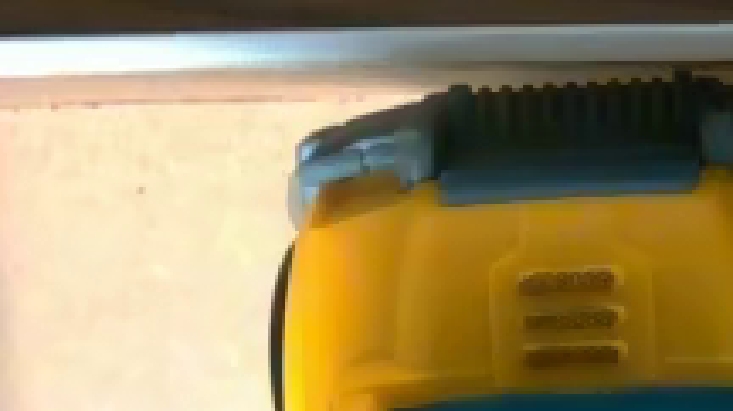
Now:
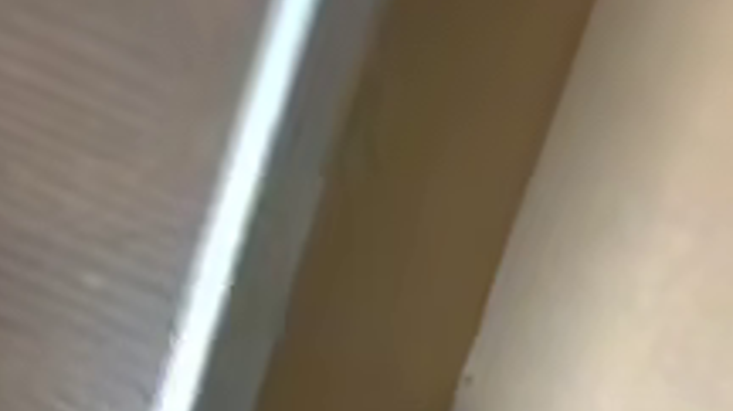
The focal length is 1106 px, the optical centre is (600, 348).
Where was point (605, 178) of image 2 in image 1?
[26, 383]
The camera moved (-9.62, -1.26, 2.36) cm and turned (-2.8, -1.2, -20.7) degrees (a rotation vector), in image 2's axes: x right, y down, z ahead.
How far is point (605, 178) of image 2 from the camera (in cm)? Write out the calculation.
Same point in image 1: (26, 383)
Lens distortion: small
Corrected for the turn = (26, 383) rotated by (2.8, 1.2, 20.7) degrees = (86, 130)
Parallax in x = 86 - 605 = -519 px
Pixels from centre = 86 - 600 = -514 px
Depth = (focal length * move right - pixels from centre * move ahead) / parallax = (1106 * (-9.62) - (-514) * 2.36) / (-519) = (-10639.72 - (-1213.04)) / (-519) = -9426.68 / (-519) = 18.2 cm
